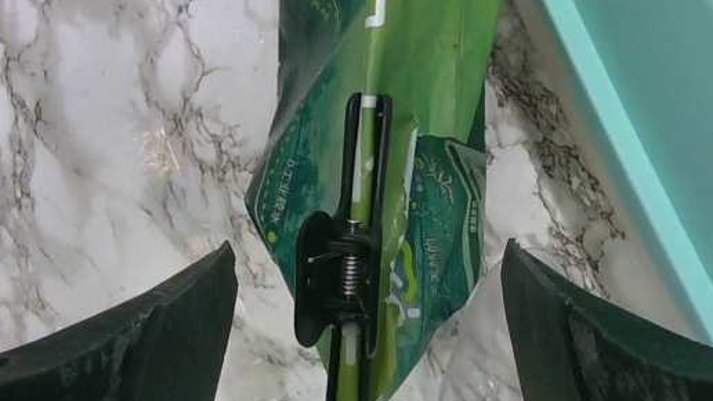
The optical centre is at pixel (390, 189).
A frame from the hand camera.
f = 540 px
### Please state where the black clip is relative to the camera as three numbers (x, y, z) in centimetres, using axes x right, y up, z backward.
(-1.4, -1.6, -14.7)

